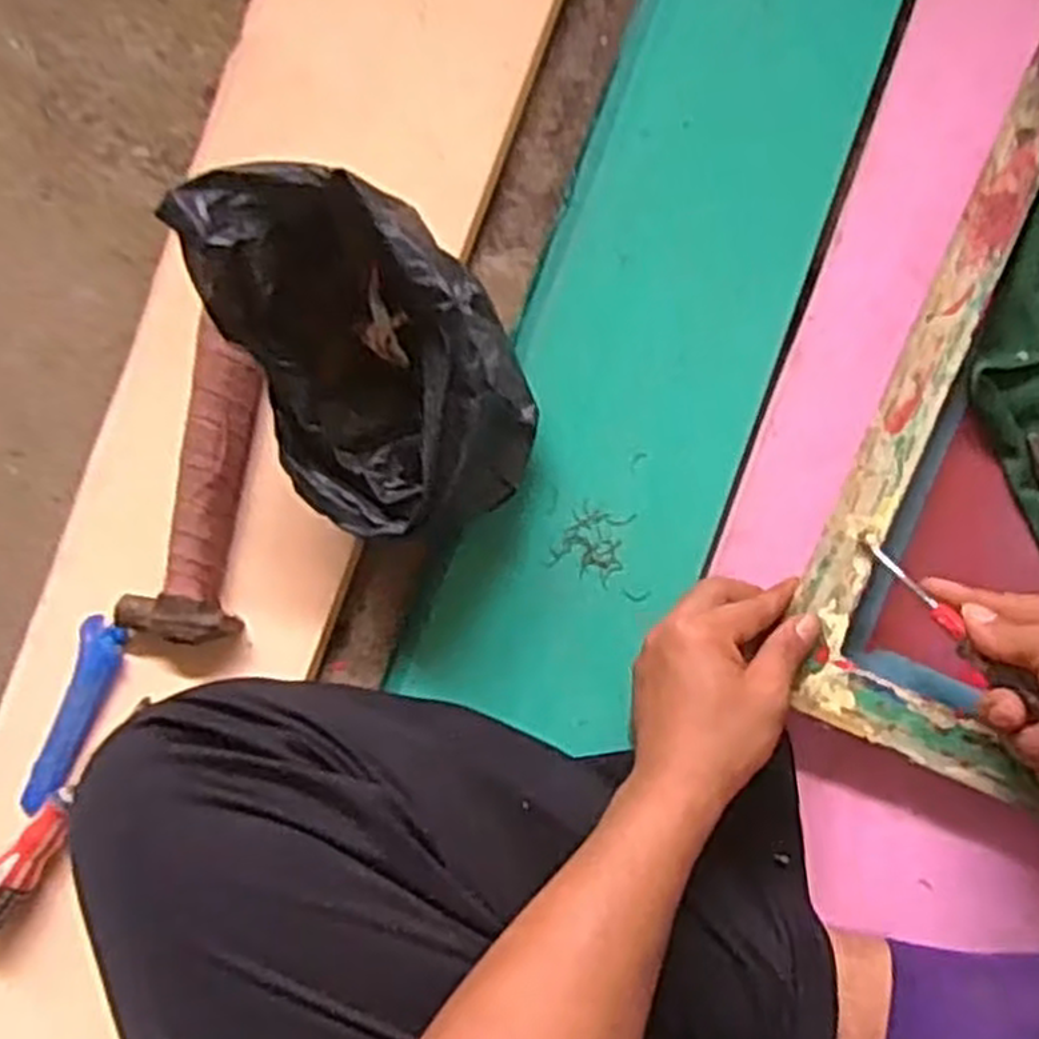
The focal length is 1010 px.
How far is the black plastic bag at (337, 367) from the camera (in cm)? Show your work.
Opposite edges: (260, 164), (449, 539)
Actual size across the view: about 23.4 cm
Size in the image = sqrt((449 - 260)^2 + (539 - 164)^2) = 420 px
Depth = focal length * actual size / size in the image = 1010 * 23.4 / 420 = 56.3 cm
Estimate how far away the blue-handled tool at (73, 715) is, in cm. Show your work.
Opposite edges: (104, 617), (31, 818)
Actual size across the view: about 14.1 cm
Size in the image = sqrt((104 - 31)^2 + (818 - 617)^2) = 214 px
Depth = focal length * actual size / size in the image = 1010 * 14.1 / 214 = 66.5 cm
